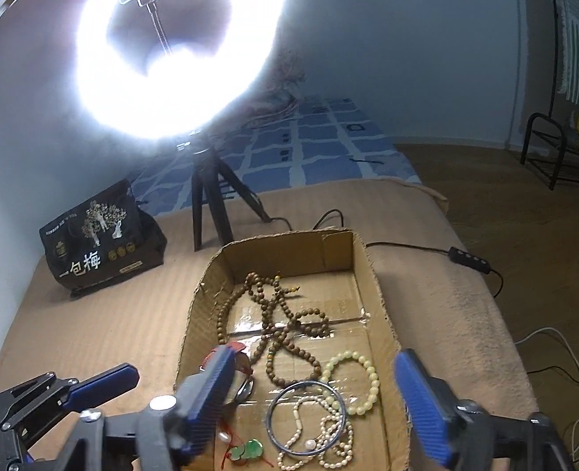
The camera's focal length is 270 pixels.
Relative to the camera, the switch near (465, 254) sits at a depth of 32 cm.
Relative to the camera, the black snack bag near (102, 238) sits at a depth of 38 cm.
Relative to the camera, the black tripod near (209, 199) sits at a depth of 34 cm.
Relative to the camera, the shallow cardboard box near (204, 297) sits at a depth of 28 cm.
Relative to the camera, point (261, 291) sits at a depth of 28 cm.
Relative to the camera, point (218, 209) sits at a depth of 34 cm.
